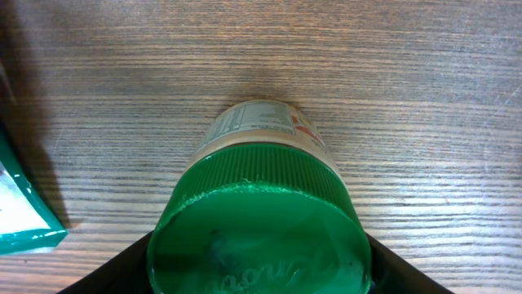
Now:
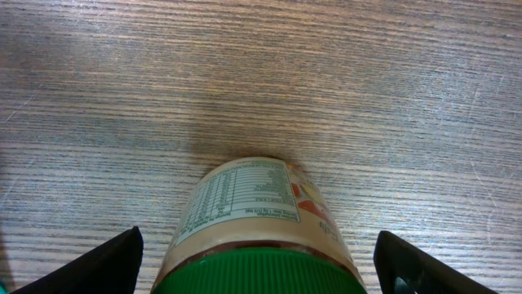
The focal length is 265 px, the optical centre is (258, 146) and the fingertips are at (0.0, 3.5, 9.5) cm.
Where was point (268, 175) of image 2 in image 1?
[272, 108]
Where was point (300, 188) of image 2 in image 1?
[298, 119]
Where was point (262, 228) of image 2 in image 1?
[263, 135]
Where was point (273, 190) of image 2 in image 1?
[275, 117]
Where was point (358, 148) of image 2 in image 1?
[355, 82]
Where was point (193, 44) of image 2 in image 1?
out of view
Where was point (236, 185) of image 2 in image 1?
[244, 114]
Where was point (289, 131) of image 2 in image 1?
[292, 70]
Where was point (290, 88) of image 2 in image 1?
[290, 29]
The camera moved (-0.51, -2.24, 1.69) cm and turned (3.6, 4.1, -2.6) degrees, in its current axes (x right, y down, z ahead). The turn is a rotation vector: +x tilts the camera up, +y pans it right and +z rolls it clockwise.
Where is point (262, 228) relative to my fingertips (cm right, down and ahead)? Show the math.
In image 1: (263, 135)
Lens distortion: small
Corrected for the turn = (263, 135) rotated by (-3.6, -4.1, 2.6) degrees = (244, 151)
Shift in y = 151 − 228 = -77 px
Pixels from centre = 151 − 146 = 5 px
Depth = (focal length × move down − pixels from centre × move ahead) ÷ shift = (265 × (-2.24) − 5 × 1.69) ÷ (-77) = (-593.6 − 8.45) ÷ (-77) = -602.05 ÷ (-77) = 7.8 cm
Right of the camera = (x − centre x) × depth ÷ focal length = (262 − 258) × 7.8 ÷ 265 = 0.1 cm
Down from the camera = (y − centre y) × depth ÷ focal length = (228 − 146) × 7.8 ÷ 265 = 2.4 cm
Offset = (right, down, depth) − fingertips = (0.1, 2.4, 7.8) − (0.0, 3.5, 9.5) = (0.1, -1.1, -1.7) cm
Between the fingers? maybe
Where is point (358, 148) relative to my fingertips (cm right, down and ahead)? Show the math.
In image 1: (355, 82)
Lens distortion: small
Corrected for the turn = (355, 82) rotated by (-3.6, -4.1, 2.6) degrees = (335, 105)
Shift in y = 105 − 148 = -43 px
Pixels from centre = 105 − 146 = -41 px
Depth = (focal length × move down − pixels from centre × move ahead) ÷ shift = (265 × (-2.24) − (-41) × 1.69) ÷ (-43) = (-593.6 − (-69.29)) ÷ (-43) = -524.31 ÷ (-43) = 12.2 cm
Right of the camera = (x − centre x) × depth ÷ focal length = (358 − 258) × 12.2 ÷ 265 = 4.6 cm
Down from the camera = (y − centre y) × depth ÷ focal length = (148 − 146) × 12.2 ÷ 265 = 0.1 cm
Offset = (right, down, depth) − fingertips = (4.6, 0.1, 12.2) − (0.0, 3.5, 9.5) = (4.6, -3.4, 2.7) cm
Between the fingers? no
